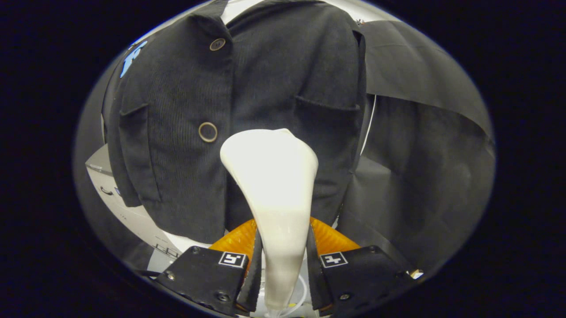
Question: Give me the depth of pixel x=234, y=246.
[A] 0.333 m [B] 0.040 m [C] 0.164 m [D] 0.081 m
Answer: D

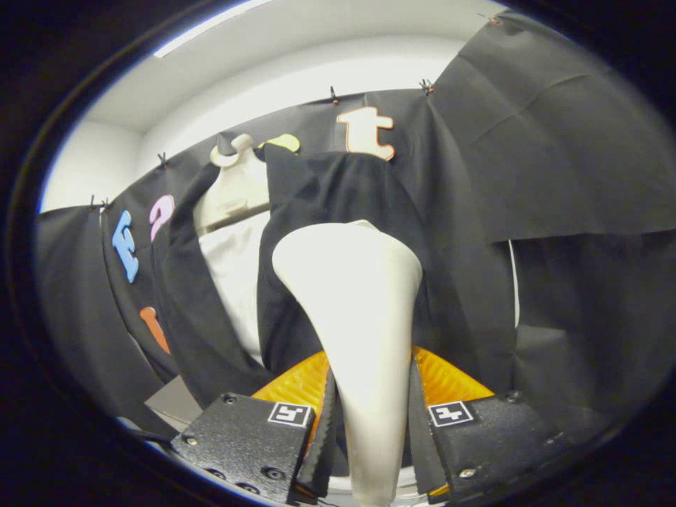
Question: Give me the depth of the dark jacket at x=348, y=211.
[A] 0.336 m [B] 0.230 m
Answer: B

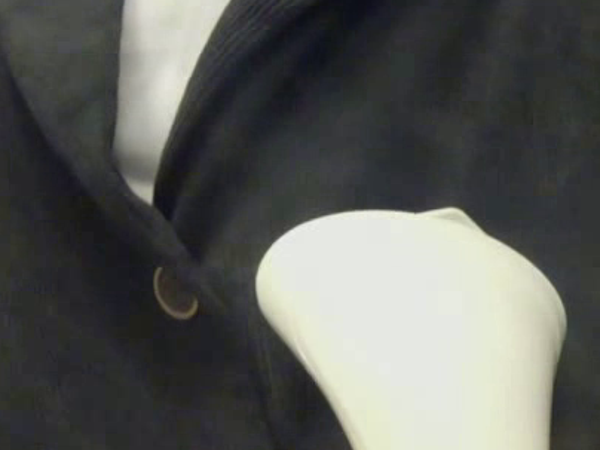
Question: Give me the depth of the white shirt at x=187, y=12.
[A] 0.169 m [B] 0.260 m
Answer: A

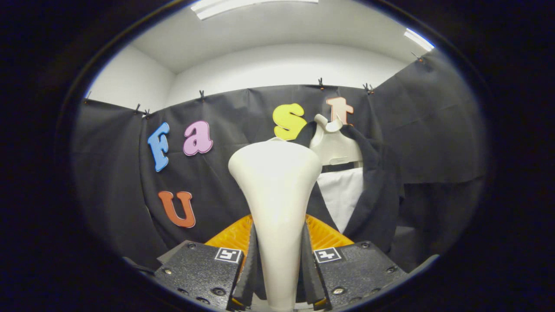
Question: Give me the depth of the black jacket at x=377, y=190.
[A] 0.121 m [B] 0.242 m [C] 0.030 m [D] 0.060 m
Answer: B

